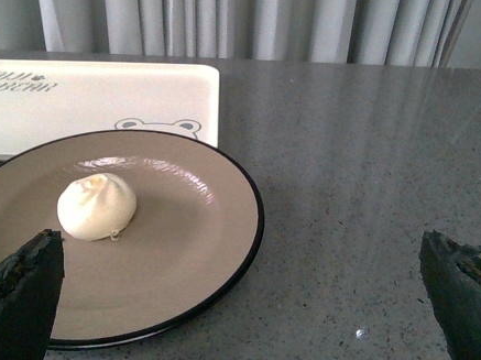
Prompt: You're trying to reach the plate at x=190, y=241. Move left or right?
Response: Left

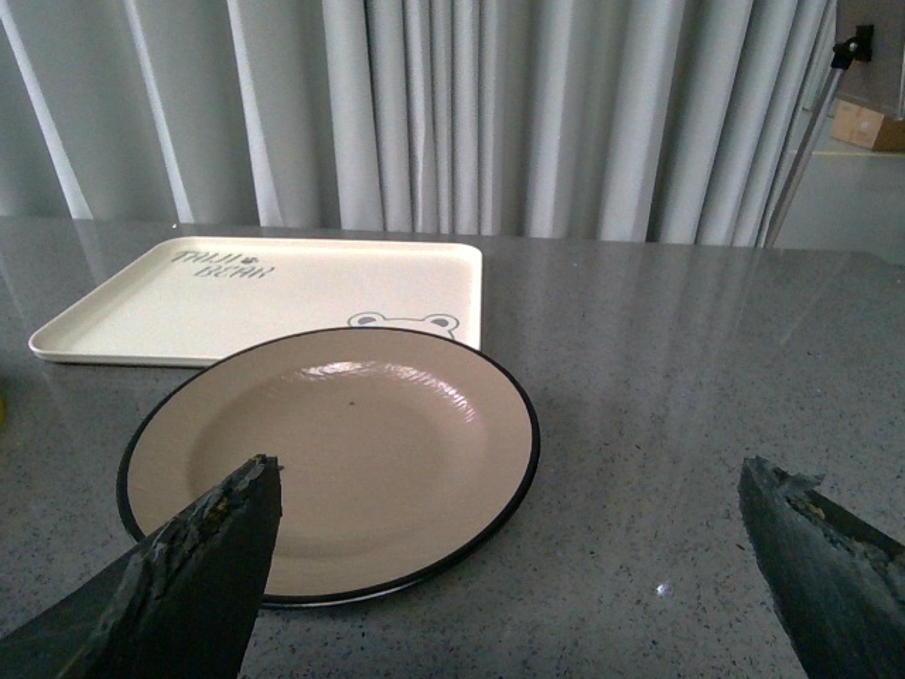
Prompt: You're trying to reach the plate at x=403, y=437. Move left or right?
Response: Left

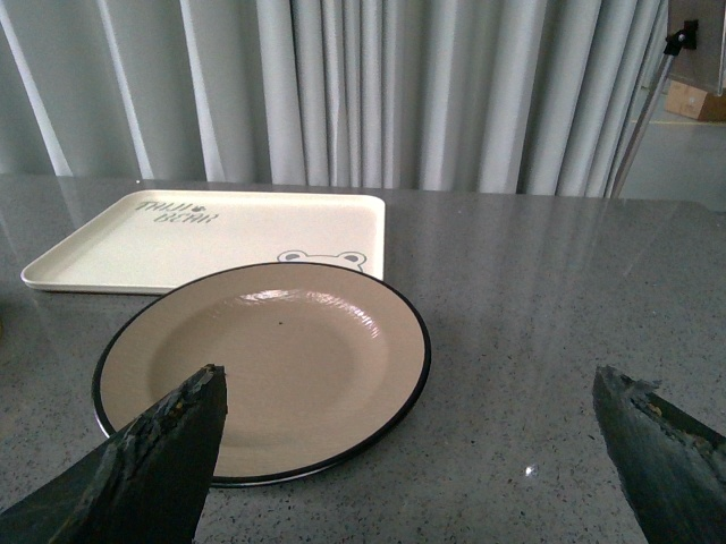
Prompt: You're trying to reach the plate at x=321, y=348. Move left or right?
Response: Left

